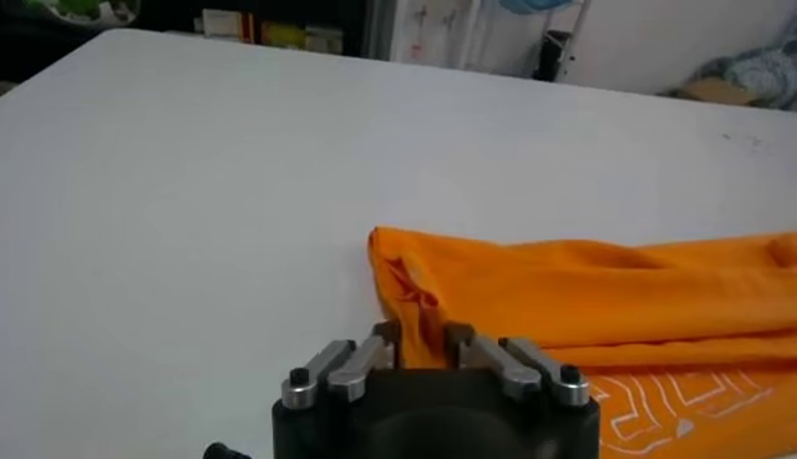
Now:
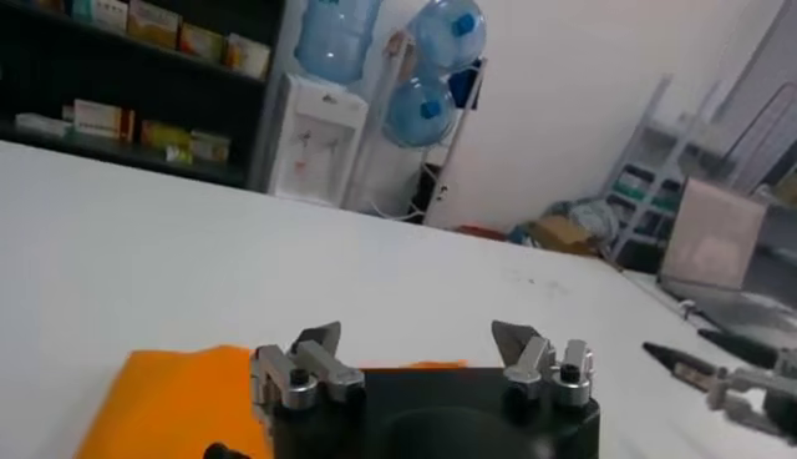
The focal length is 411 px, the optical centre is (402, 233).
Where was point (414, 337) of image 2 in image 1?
[621, 190]
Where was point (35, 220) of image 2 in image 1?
[252, 100]
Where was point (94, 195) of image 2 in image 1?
[283, 76]
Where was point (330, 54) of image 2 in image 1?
out of view
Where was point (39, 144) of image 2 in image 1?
hidden
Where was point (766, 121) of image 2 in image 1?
out of view
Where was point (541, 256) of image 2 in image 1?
[727, 112]
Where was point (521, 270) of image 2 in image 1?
[709, 126]
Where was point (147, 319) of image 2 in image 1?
[379, 176]
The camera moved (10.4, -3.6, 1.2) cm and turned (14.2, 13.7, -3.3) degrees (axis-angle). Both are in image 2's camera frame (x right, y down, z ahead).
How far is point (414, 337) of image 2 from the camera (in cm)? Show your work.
In image 1: (621, 190)
Lens distortion: small
Without the rotation = (621, 190) rotated by (-14.2, -13.7, 3.3) degrees = (507, 301)
Parallax in x = 507 - 414 = 93 px
Pixels from centre = 507 - 402 = 105 px
Depth = (focal length * move right - pixels from centre * move ahead) / parallax = (411 * 10.4 - 105 * 1.2) / 93 = (4274.4 - 126) / 93 = 4148.4 / 93 = 44.6 cm
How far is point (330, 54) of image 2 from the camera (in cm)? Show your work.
In image 1: out of view, so can't triangulate
Depth by eye ~ 148.1 cm
